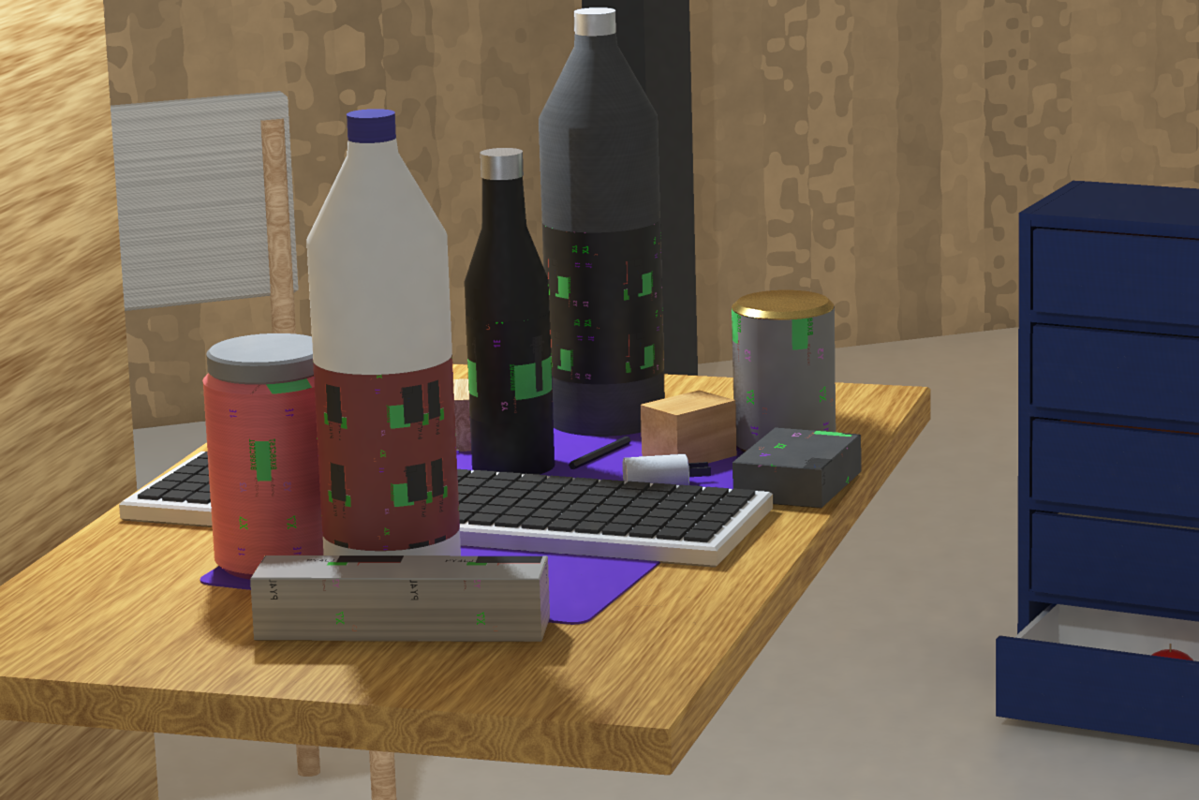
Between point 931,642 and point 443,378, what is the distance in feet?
8.273

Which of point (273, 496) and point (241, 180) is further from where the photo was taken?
point (241, 180)

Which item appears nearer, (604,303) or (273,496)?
(273,496)

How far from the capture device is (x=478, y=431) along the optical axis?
94.42 inches

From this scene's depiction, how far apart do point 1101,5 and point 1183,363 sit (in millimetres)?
2067

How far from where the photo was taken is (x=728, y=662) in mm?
2031

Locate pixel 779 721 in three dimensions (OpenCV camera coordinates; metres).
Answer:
(0.230, 0.410, 4.271)

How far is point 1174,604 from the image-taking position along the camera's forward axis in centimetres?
421.7

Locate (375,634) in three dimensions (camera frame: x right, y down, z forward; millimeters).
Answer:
(-138, 145, 2066)

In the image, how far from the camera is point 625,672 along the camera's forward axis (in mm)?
2006

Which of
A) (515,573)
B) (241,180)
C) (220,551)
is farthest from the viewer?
(241,180)

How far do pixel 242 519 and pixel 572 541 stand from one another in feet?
0.719

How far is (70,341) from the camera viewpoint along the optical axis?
2707mm

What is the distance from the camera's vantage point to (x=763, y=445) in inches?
92.72

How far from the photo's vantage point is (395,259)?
2063mm

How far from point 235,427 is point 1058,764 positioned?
2143 mm

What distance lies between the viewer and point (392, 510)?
2.104 metres
